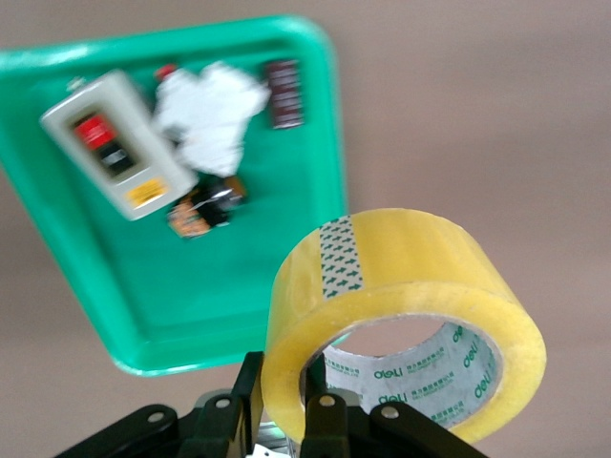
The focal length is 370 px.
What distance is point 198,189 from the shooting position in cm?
31.9

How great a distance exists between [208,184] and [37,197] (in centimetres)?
13.8

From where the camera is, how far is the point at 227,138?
0.287 m

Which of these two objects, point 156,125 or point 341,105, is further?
point 341,105

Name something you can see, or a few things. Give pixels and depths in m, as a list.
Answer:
- tape (402, 314): 0.122 m
- grey switch box (115, 143): 0.263 m

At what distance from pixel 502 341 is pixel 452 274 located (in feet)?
0.112

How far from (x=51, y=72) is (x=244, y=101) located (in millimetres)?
144

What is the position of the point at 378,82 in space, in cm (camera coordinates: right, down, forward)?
(5.9, -12.7, 31.2)

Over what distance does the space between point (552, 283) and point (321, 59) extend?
15.52 inches

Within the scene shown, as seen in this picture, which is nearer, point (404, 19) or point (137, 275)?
point (404, 19)

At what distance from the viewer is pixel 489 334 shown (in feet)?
0.421

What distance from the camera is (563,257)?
1.423 ft

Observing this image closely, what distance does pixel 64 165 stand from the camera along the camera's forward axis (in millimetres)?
314

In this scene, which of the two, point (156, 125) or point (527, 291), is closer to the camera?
point (156, 125)

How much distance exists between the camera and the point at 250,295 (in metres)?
0.408

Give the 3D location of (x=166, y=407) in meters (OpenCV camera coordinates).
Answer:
(-0.045, 0.055, 0.115)

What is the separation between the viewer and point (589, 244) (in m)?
0.429

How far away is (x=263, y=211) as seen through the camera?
0.358 m
